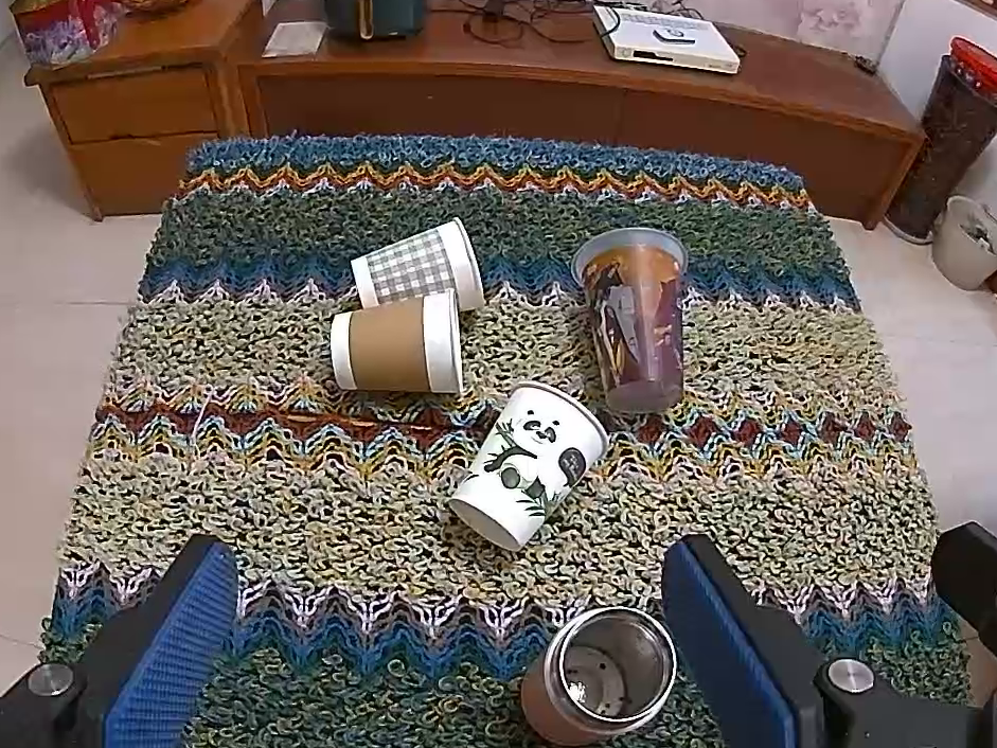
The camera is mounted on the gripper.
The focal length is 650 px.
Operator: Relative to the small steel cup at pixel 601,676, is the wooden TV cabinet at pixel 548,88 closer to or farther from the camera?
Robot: farther
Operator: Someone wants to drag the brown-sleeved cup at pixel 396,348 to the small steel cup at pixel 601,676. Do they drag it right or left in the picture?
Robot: right
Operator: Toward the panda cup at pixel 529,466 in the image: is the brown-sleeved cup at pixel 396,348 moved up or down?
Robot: down
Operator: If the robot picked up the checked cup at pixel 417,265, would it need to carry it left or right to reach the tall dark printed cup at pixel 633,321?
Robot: right
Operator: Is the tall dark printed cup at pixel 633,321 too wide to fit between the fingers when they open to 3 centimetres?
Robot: yes
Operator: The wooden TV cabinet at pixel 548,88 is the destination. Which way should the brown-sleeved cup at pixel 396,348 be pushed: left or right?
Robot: right
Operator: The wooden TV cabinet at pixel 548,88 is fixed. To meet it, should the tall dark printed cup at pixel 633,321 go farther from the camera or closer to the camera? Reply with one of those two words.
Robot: farther
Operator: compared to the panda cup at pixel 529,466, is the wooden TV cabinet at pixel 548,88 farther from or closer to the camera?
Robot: farther
